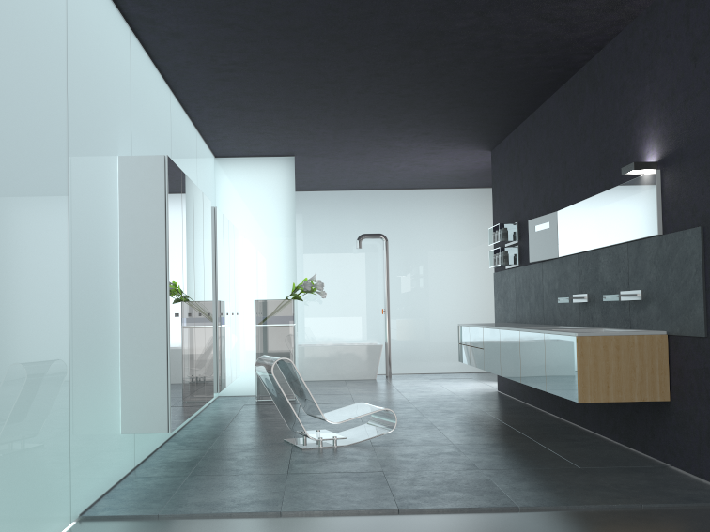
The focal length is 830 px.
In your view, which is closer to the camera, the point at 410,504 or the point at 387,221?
the point at 410,504

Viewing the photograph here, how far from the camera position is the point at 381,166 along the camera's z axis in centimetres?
1443

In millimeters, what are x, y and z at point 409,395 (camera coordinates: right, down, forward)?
(818, 1972, 12673)

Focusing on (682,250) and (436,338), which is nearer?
(682,250)

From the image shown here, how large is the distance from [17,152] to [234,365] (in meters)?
7.51

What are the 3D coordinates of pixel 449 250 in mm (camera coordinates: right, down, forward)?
(1920, -304, 17093)

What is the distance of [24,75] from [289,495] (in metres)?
3.27

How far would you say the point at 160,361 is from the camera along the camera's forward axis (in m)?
6.53

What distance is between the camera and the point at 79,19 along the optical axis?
220 inches

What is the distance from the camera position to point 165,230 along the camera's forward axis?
6600 mm

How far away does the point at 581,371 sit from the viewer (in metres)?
6.71

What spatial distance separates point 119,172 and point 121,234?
0.50 meters

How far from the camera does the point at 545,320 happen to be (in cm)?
1029

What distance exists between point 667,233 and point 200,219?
4.41 meters

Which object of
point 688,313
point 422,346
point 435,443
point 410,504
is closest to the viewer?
point 410,504

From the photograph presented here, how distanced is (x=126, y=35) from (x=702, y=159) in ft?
15.4

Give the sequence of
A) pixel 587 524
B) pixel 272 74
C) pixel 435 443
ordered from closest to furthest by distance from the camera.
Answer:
1. pixel 587 524
2. pixel 435 443
3. pixel 272 74

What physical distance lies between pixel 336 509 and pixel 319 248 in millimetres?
11723

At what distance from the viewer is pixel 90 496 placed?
18.3 ft

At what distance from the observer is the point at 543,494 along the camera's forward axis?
19.0 feet

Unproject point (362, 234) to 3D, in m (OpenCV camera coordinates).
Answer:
(0.14, -0.65, 17.02)

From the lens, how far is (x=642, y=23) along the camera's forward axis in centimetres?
721

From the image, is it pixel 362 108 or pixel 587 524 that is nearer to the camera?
pixel 587 524
